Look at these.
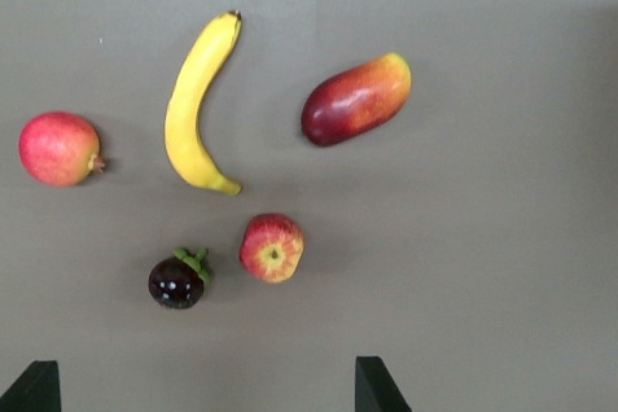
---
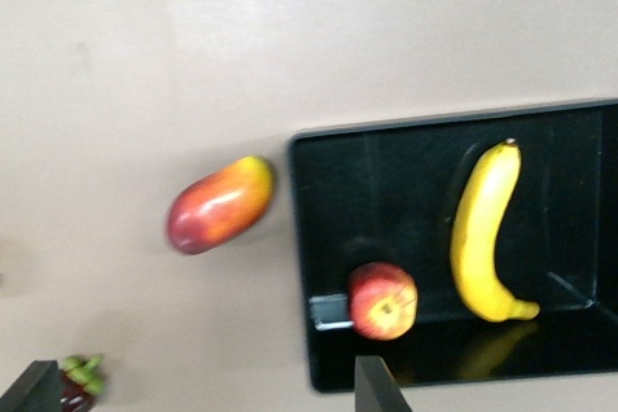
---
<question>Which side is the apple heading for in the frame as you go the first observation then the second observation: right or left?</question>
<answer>Right.</answer>
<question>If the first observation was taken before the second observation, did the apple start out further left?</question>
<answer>Yes.</answer>
